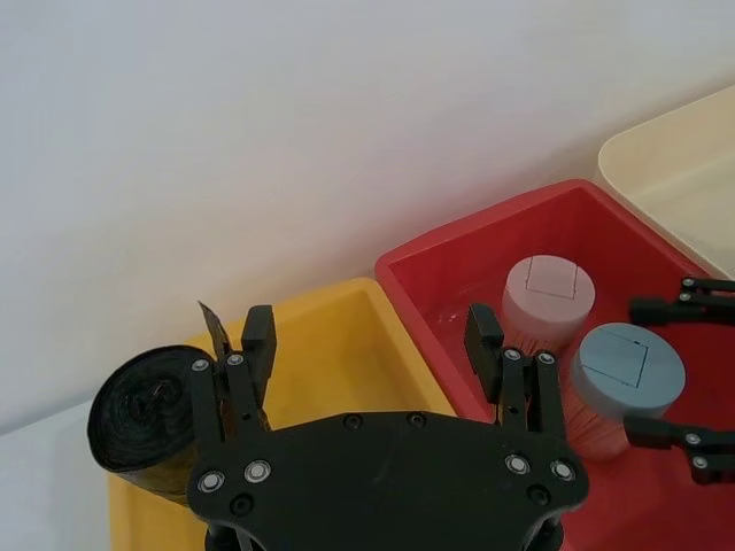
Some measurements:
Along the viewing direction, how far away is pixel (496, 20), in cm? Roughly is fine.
About 28 cm.
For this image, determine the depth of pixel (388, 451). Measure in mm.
About 97 mm.
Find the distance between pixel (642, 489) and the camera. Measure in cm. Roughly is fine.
About 27 cm.
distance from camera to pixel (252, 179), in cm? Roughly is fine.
About 26 cm.
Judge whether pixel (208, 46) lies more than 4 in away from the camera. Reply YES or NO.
YES.
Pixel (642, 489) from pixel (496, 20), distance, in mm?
About 299 mm.
